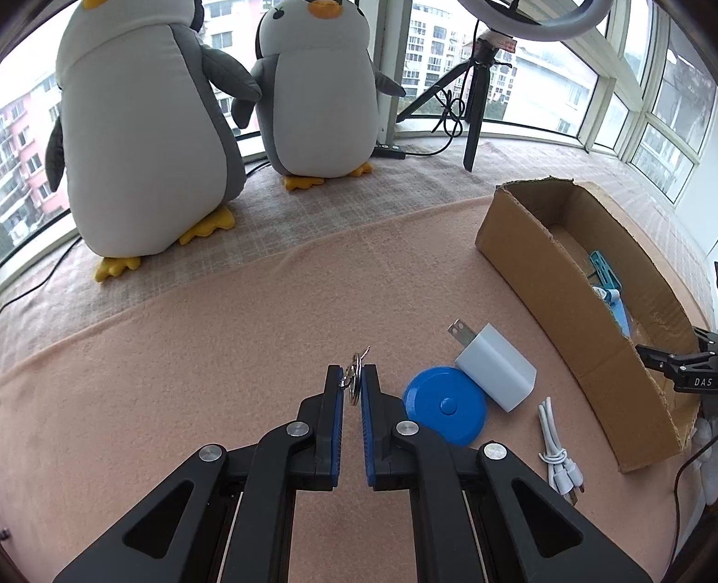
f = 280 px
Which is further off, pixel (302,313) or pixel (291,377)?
Pixel (302,313).
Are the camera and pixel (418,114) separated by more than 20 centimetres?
Yes.
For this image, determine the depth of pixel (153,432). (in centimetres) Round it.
12 centimetres.
